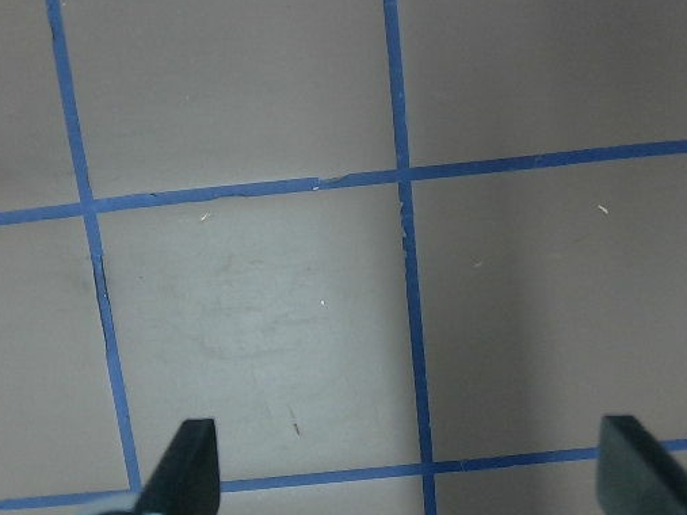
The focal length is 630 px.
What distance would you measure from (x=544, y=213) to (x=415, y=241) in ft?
0.327

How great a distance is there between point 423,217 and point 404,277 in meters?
0.048

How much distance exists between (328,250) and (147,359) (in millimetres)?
170

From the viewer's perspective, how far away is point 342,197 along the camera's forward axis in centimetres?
48.1

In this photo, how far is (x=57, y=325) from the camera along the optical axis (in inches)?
19.88

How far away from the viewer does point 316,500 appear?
522 mm

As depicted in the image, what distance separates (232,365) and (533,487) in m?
0.266

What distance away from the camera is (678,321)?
488mm

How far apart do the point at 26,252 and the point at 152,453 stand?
0.188 metres

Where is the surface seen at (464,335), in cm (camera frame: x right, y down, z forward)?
(9.5, 6.1, 49.5)

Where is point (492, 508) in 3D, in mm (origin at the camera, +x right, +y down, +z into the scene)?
(124, 209, 519)

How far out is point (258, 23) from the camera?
463 mm

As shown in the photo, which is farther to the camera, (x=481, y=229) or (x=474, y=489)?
(x=474, y=489)

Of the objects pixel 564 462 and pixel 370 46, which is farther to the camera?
pixel 564 462

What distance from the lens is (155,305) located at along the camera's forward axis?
500mm

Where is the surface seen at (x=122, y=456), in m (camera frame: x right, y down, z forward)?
(-0.181, 0.163, 0.521)

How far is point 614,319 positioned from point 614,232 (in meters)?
0.069

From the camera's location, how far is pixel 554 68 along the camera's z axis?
0.460 m

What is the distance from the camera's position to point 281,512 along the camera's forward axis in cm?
52.5

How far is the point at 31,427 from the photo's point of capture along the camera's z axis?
0.520 meters

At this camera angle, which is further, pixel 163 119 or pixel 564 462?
pixel 564 462
